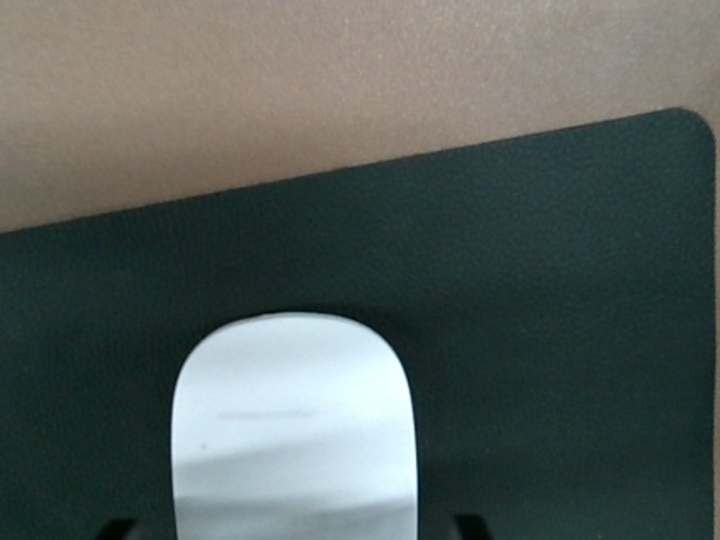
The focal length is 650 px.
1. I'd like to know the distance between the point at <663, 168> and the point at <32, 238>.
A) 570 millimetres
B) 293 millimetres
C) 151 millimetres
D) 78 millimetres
C) 151 millimetres
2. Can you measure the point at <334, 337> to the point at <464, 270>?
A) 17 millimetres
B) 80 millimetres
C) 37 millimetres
C) 37 millimetres
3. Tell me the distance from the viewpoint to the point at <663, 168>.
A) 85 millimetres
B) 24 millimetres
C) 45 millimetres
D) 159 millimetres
D) 159 millimetres
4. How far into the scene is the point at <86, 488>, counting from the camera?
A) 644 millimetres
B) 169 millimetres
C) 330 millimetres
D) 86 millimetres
B) 169 millimetres
